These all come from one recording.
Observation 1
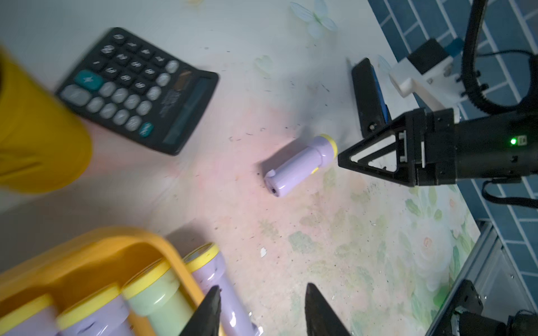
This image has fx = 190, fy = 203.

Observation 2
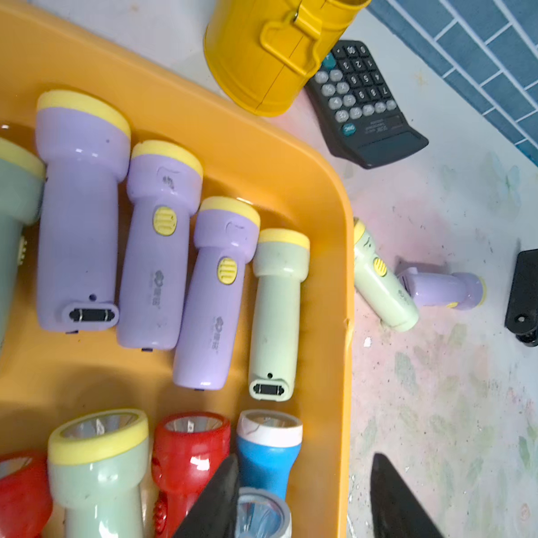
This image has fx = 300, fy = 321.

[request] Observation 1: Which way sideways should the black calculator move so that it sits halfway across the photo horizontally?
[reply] Right
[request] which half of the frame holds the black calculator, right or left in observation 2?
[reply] Right
